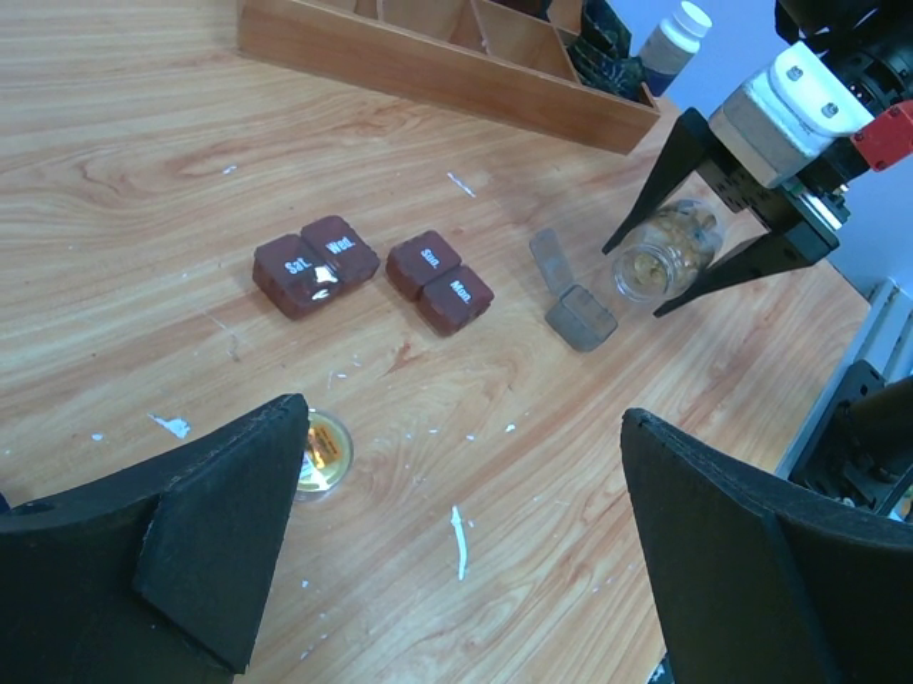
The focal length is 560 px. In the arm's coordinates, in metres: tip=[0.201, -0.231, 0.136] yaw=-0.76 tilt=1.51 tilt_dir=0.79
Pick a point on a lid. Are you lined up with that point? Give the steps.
Lid: pixel (328, 452)
Spot straight below the gripper: (349, 543)
Gap right in the image ≈ -0.018 m
Gap up in the image ≈ 0.033 m
Image right, in the arm's axes = (cos(yaw), sin(yaw)) = (cos(-0.76), sin(-0.76)) = (0.725, -0.689)
Image up, in the arm's axes = (-sin(yaw), cos(yaw)) = (0.689, 0.725)
Move = gap right × image right + gap up × image up = -0.018 × (0.725, -0.689) + 0.033 × (0.689, 0.725) = (0.010, 0.036) m
New position = tip + move = (0.201, -0.231) + (0.010, 0.036) = (0.211, -0.195) m
Length of the move = √(0.010² + 0.036²) = 0.037 m
Lined up (within 0.02 m)? 0.037 ≥ 0.02, so no
